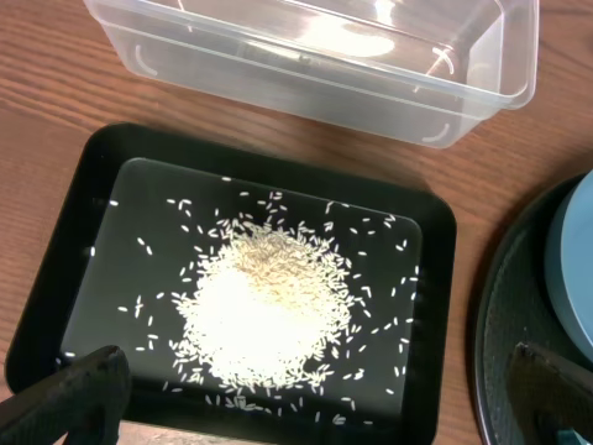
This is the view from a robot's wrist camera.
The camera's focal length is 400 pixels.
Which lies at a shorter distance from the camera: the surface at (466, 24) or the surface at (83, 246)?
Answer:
surface at (83, 246)
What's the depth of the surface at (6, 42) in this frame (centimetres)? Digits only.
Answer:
33.6
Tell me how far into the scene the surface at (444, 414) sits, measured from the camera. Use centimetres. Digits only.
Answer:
29.9
